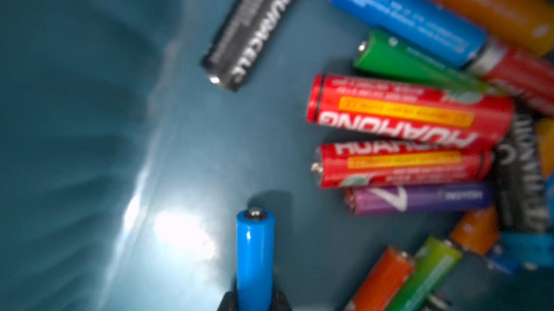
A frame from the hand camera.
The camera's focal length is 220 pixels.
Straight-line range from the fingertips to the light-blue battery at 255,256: 3.2 centimetres.
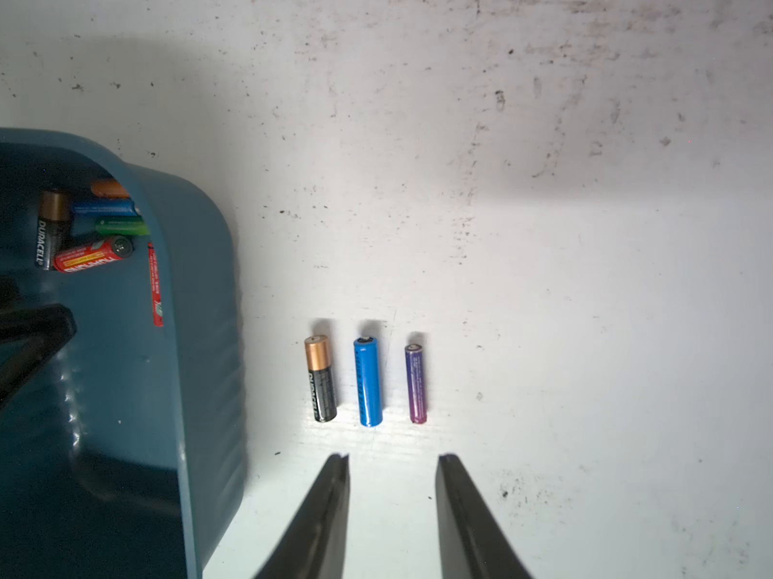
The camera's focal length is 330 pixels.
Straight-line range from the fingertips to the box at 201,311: 11.5 centimetres.
